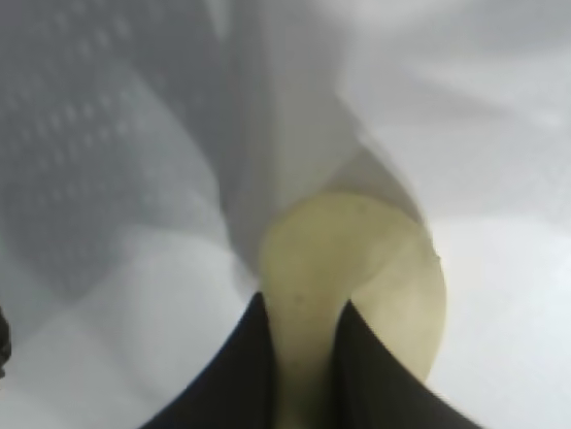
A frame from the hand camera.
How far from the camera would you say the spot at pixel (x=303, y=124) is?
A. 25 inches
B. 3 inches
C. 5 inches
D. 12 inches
C. 5 inches
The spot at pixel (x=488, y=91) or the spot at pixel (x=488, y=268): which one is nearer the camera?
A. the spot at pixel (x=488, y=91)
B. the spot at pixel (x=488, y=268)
A. the spot at pixel (x=488, y=91)
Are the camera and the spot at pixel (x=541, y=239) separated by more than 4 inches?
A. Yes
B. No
A. Yes
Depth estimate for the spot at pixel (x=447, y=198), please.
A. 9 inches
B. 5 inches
B. 5 inches
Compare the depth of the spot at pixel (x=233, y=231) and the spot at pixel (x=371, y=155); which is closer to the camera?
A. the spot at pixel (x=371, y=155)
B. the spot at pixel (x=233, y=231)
A. the spot at pixel (x=371, y=155)
